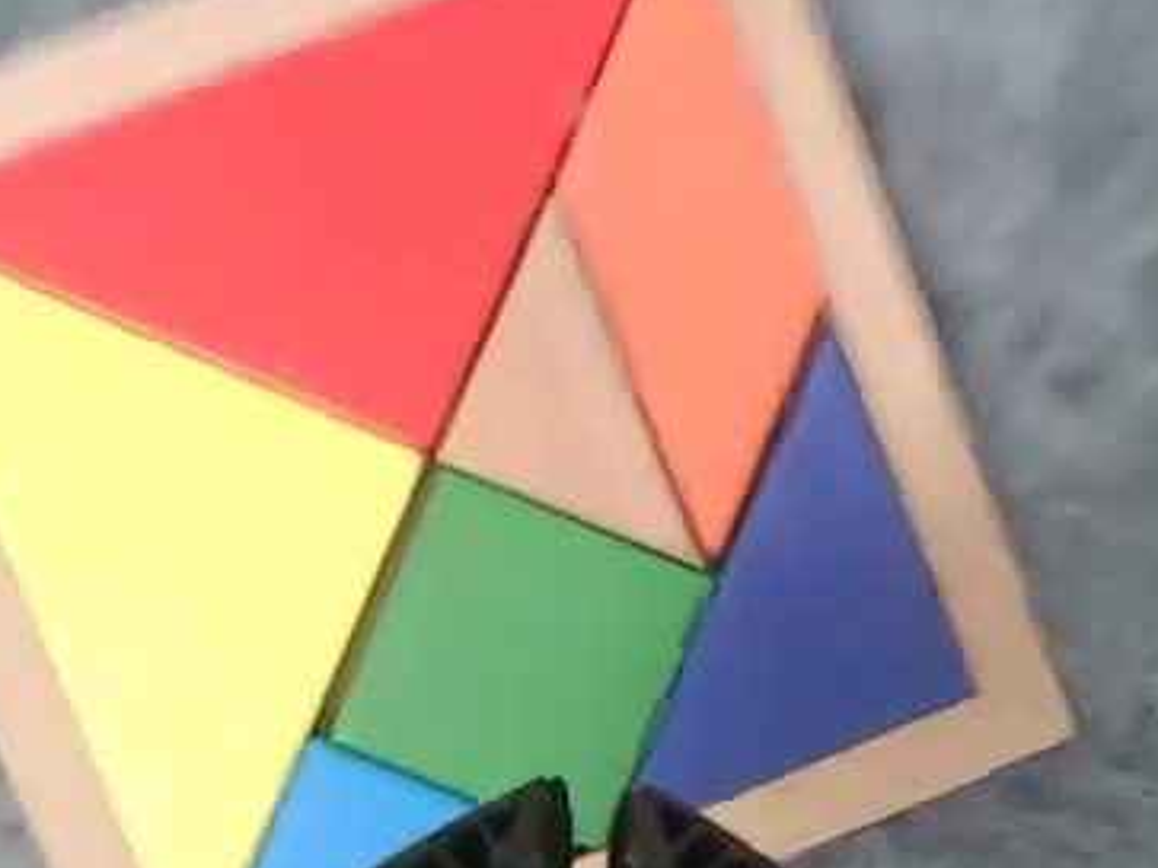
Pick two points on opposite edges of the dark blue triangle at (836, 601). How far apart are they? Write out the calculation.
True size ≈ 3.2 cm
Edges: (725, 555), (961, 653)
Apparent size = sqrt((961 - 725)^2 + (653 - 555)^2) = 256 px
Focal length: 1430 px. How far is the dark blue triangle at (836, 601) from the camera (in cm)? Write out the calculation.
Distance = focal length * true size / apparent size = 1430 * 3.2 / 256 = 17.9 cm
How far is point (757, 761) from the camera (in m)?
0.178
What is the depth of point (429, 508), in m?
0.173
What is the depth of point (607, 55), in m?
0.174
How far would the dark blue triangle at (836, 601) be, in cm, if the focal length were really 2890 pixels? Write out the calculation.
Distance = focal length * true size / apparent size = 2890 * 3.2 / 256 = 36.1 cm
